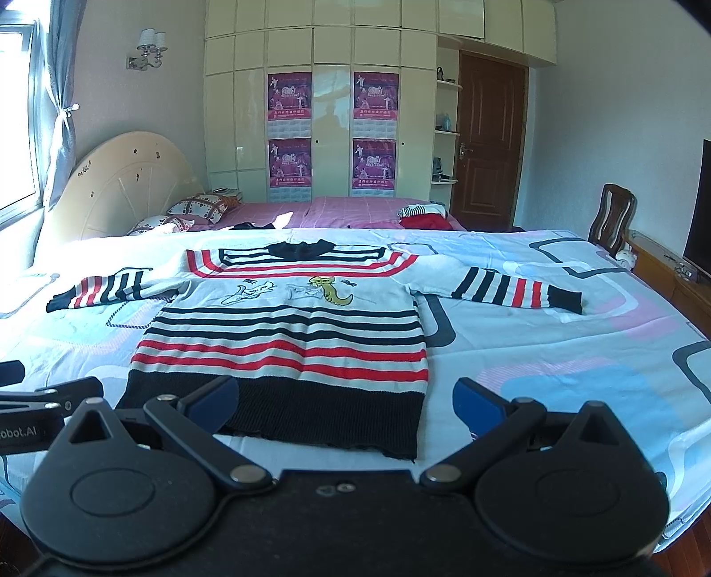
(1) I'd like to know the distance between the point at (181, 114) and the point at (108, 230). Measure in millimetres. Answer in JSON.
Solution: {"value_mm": 1288}
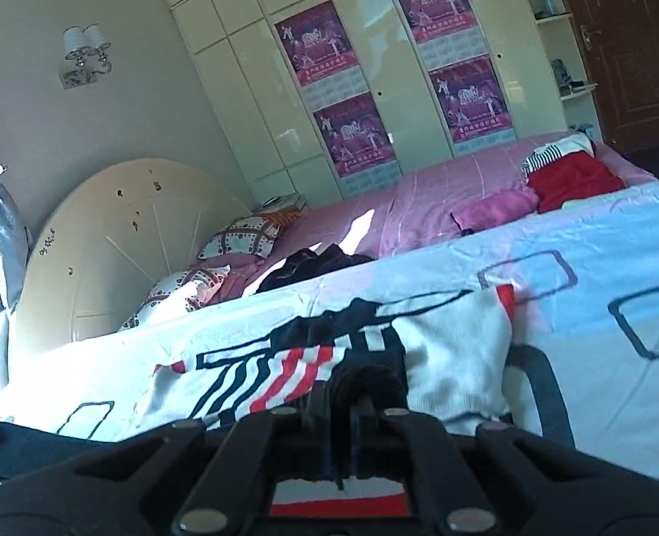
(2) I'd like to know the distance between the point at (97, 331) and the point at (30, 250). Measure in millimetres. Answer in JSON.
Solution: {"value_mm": 398}
